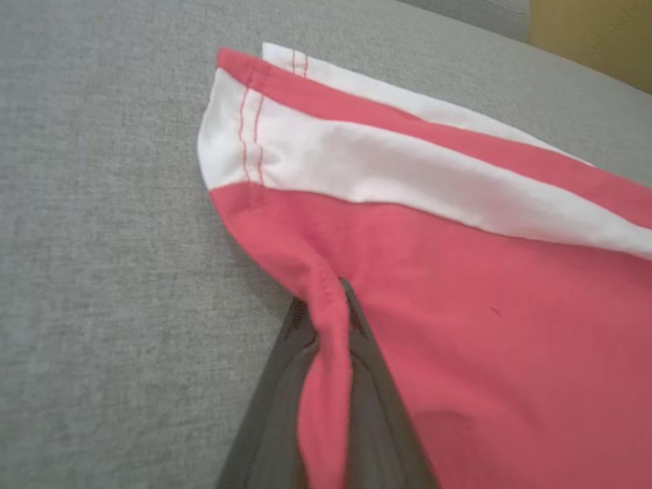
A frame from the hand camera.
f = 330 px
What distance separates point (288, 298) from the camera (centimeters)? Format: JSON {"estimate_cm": 10.0}
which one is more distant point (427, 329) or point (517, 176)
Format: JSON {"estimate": "point (517, 176)"}
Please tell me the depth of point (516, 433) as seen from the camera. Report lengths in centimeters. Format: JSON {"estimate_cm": 9.1}
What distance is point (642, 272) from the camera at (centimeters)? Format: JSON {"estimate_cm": 13.6}
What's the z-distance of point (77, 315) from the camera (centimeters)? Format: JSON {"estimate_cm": 8.0}
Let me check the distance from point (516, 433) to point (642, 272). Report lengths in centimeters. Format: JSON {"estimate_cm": 10.1}
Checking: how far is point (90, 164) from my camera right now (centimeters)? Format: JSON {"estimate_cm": 9.8}
